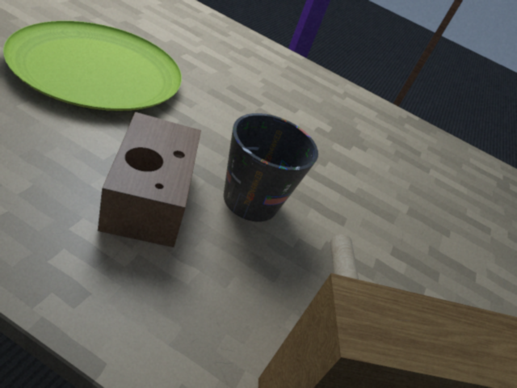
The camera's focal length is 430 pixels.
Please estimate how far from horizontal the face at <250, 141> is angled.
81°
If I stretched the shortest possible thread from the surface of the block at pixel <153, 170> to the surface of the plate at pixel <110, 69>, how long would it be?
64 mm
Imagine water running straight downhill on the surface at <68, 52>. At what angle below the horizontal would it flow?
0°
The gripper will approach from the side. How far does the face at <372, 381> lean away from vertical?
0°
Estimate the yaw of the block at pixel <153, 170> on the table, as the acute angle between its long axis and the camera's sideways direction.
89°
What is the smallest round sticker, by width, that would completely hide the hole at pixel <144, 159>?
38 mm
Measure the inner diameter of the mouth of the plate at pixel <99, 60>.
237 mm
